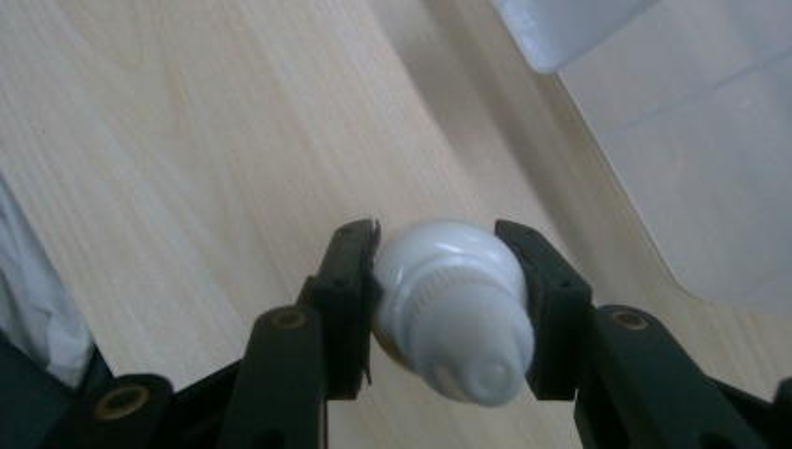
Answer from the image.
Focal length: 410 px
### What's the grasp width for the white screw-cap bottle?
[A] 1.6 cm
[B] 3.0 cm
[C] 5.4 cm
B

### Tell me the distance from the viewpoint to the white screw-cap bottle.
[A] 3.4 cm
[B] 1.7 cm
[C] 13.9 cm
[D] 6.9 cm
D

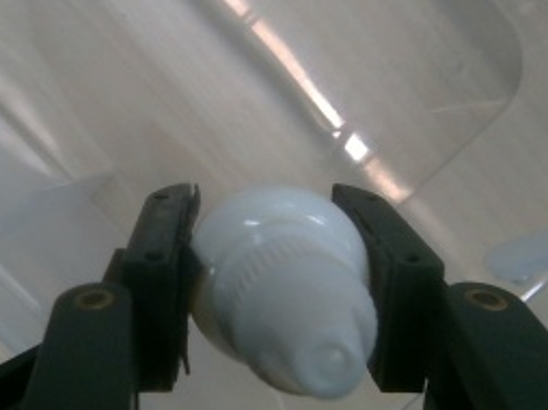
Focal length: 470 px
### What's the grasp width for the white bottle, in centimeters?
3.0 cm

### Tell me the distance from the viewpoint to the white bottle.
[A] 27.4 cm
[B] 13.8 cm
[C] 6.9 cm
C

